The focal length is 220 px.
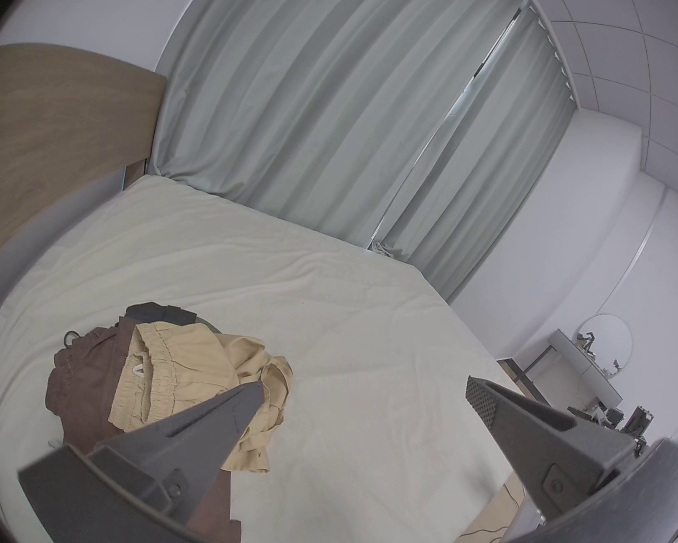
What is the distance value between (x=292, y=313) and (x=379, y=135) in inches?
42.23

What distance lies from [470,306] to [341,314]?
1952 millimetres

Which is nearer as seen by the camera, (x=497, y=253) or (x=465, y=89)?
(x=465, y=89)

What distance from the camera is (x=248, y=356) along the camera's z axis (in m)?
0.36

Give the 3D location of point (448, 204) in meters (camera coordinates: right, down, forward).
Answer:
(0.833, -0.521, 1.495)

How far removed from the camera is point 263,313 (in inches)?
22.60

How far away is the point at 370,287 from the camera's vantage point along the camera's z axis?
103.5cm

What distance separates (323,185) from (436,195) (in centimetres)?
79.8

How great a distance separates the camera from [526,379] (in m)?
1.67

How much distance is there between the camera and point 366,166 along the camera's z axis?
1.20 meters

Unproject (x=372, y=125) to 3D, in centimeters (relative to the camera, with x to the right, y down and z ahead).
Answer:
(16.9, -80.8, 105.5)

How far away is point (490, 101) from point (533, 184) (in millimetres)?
1126

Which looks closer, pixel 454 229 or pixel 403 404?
pixel 403 404

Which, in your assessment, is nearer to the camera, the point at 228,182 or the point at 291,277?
the point at 291,277

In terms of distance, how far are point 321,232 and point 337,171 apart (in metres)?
0.41

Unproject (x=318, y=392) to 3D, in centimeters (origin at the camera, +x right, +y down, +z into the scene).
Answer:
(-5.0, 27.3, 45.3)

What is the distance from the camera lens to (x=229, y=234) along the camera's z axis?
2.652 ft

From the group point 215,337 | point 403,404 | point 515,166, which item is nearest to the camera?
point 215,337

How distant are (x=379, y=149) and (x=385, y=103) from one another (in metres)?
0.27

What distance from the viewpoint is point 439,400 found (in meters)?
0.57

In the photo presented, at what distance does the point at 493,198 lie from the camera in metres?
1.55

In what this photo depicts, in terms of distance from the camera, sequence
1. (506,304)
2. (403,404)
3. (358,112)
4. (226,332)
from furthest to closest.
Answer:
(506,304), (358,112), (403,404), (226,332)

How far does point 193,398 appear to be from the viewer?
0.21 m
